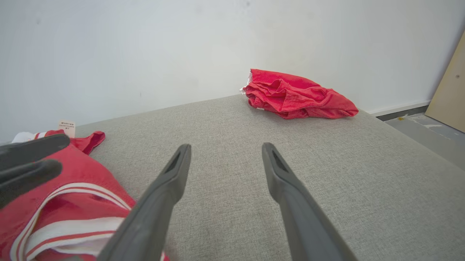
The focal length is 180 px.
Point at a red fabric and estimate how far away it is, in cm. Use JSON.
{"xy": [283, 93], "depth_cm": 28.0}
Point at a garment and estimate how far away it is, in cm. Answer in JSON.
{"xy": [63, 218], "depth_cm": 15.6}
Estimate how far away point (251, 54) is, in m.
0.57
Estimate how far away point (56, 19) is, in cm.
43.0
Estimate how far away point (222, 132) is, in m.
0.29
